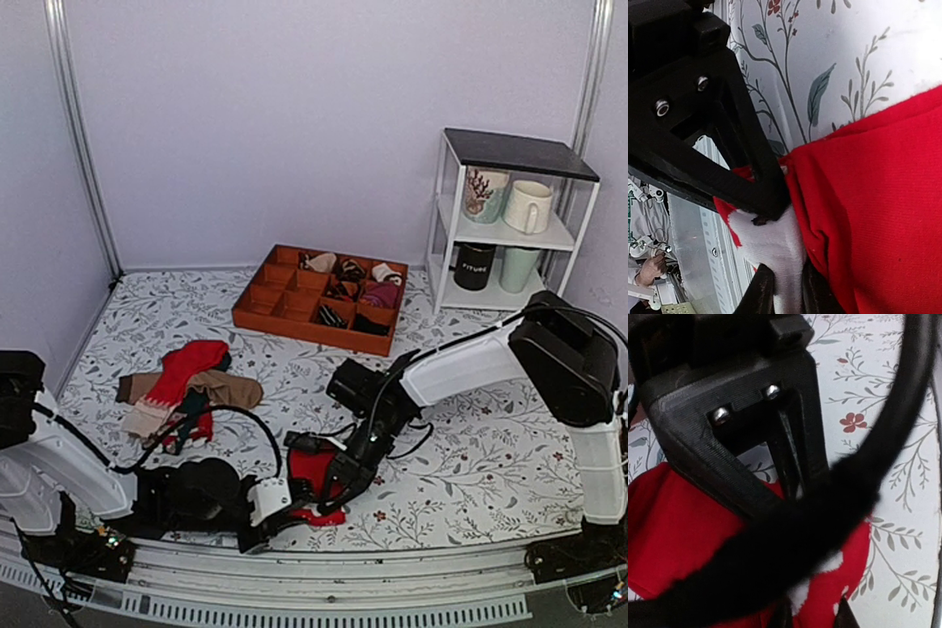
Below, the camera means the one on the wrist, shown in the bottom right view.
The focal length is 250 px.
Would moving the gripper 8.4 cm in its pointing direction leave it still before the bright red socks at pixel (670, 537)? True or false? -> False.
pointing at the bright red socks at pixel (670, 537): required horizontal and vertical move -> Left: 8.5 cm and up: 0.3 cm.
